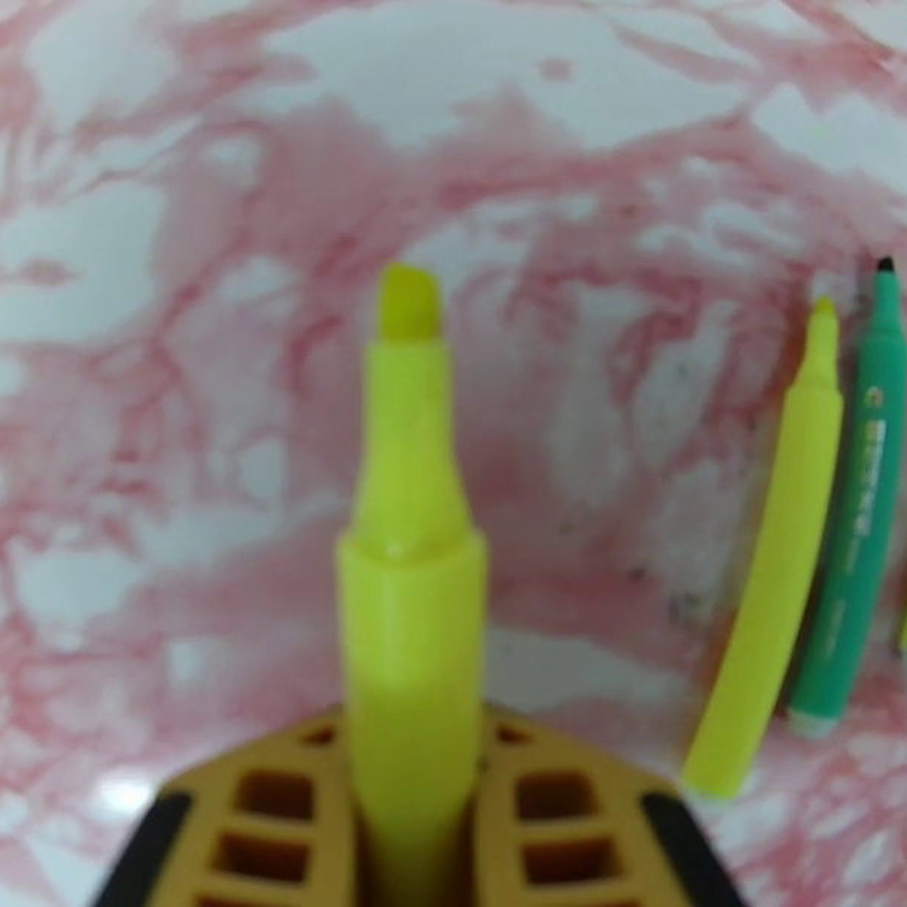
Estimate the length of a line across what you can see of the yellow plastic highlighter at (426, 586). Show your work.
Real size ≈ 1.4 cm
Edges: (340, 586), (485, 586)
Size in the image = 485 − 340 = 145 px
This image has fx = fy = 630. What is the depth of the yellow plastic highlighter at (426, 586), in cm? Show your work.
Depth = focal length × real size ÷ size in the image = 630 × 1.4 ÷ 145 = 6.1 cm
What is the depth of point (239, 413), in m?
0.13
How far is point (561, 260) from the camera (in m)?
0.13
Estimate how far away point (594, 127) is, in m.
0.14
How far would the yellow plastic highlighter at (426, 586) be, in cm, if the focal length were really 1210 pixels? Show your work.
Depth = focal length × real size ÷ size in the image = 1210 × 1.4 ÷ 145 = 11.7 cm
